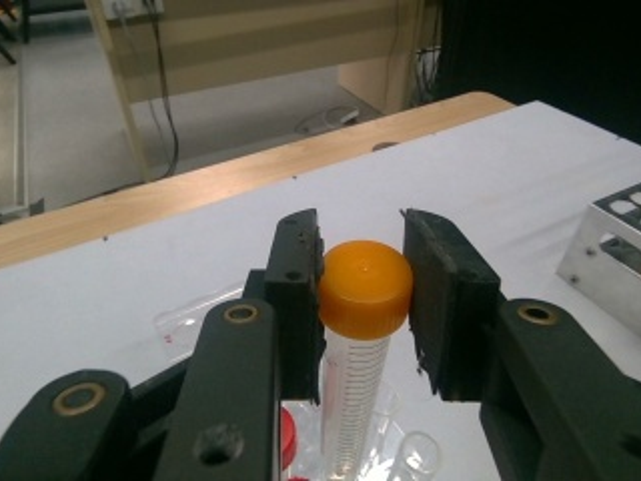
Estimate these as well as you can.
What's the z-distance of the surface at (1, 21) from the camera?

Approximately 294.0 centimetres.

From the camera's point of view, which is nearer: the surface at (129, 401) or the surface at (81, 315)?

It's the surface at (129, 401).

I'd like the distance from the camera to the surface at (77, 195).

Maybe 161.1 centimetres.

What's the distance from my viewpoint to the surface at (629, 461)?

I'd estimate 4.6 centimetres.

Along the viewing direction, how far away is the surface at (47, 133)?

Somewhere near 200.2 centimetres.

If I'm looking through this camera, how far away is the surface at (513, 431)?

Approximately 7.1 centimetres.

